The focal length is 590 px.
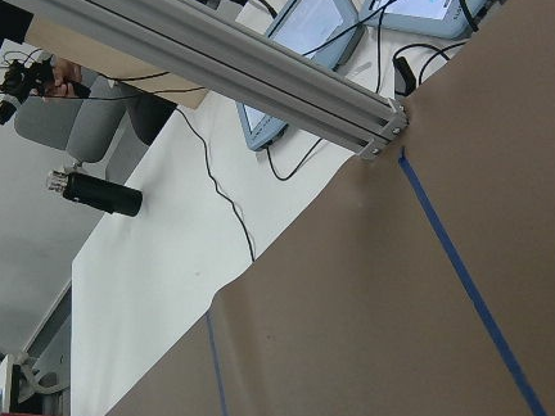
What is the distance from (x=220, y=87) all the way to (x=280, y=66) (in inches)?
2.38

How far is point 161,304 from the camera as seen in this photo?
1.244m

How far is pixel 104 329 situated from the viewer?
4.759ft

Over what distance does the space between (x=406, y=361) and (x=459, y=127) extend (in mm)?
234

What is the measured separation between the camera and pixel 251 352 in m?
0.775

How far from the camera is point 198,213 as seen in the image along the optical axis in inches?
47.81

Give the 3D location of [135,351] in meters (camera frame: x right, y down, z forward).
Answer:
(-0.310, 0.313, 1.282)

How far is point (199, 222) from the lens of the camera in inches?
47.22

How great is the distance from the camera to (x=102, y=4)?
47.0cm

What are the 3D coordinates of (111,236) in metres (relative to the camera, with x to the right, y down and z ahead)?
(-0.449, 0.078, 1.582)

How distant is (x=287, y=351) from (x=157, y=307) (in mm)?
600

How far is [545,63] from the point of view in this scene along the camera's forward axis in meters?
0.539

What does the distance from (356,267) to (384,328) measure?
8.0cm

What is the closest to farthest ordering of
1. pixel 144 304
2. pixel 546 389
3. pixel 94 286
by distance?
pixel 546 389, pixel 144 304, pixel 94 286

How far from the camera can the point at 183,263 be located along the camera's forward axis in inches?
47.78

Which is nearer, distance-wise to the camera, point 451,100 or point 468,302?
point 468,302

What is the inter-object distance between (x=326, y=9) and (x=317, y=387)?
61.2 cm

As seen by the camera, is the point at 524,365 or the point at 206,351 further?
the point at 206,351

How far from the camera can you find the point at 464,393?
0.519m

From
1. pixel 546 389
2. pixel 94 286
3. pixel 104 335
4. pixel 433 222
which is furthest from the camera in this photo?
pixel 94 286

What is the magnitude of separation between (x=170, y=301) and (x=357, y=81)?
59.4 centimetres

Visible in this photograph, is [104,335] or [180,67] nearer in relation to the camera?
[180,67]

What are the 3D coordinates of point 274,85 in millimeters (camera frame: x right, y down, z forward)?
(-3, -118, 572)
